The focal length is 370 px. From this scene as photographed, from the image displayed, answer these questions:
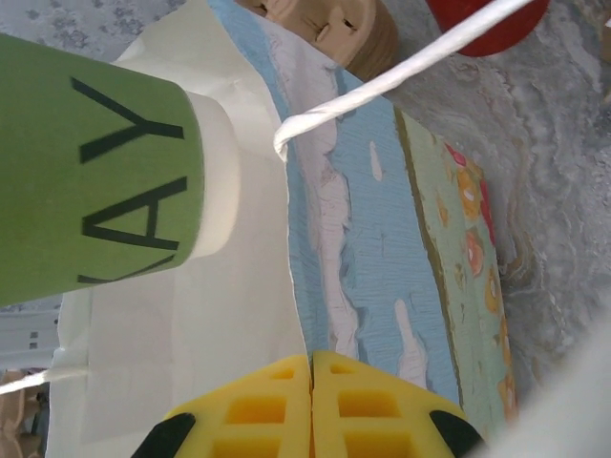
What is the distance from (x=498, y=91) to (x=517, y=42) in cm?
4.4

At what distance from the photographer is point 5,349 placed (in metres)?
0.344

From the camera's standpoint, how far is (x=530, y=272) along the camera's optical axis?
0.300 m

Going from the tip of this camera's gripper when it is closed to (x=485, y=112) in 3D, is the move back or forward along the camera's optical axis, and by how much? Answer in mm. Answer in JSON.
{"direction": "forward", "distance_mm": 244}

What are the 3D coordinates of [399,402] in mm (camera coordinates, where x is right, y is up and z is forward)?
(17, -31, 66)

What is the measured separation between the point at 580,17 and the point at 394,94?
16.3 cm

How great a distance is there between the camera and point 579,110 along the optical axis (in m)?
0.295

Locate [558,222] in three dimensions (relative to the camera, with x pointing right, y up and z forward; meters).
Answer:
(0.200, 0.005, 0.293)

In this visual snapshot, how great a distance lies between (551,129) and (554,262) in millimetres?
110

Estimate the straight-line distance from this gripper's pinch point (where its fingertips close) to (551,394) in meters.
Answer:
0.279

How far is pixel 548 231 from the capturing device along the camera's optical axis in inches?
11.66

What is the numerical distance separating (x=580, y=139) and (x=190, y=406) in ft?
1.125

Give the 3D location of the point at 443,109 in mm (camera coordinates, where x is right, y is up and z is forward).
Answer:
(133, 117, 361)

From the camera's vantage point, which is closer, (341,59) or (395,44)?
(341,59)

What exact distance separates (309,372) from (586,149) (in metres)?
0.317

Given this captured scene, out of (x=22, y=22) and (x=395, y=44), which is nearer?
(x=395, y=44)

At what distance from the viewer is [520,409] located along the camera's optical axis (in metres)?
0.290

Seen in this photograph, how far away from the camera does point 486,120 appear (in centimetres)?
33.6

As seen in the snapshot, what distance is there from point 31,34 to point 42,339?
42.8 cm

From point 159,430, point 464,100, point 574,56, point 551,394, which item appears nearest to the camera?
point 159,430

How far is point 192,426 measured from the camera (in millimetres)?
60

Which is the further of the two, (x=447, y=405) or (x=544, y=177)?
(x=544, y=177)

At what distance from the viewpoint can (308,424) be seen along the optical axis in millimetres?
60

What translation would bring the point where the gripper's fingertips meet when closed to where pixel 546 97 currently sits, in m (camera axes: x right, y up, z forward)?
(0.200, 0.146, 0.216)

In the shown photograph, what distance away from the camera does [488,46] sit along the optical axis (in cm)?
32.7

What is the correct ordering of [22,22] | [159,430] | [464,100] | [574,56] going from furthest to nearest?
[22,22]
[464,100]
[574,56]
[159,430]

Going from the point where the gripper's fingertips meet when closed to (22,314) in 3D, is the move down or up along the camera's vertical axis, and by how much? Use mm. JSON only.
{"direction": "down", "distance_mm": 48}
